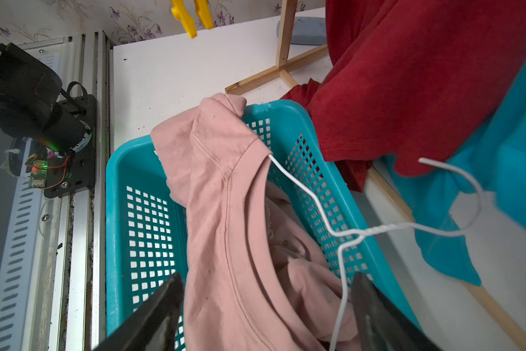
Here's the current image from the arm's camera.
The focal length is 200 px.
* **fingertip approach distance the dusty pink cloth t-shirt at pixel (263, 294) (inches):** 2
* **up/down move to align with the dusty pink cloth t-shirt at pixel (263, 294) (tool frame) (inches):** down 3
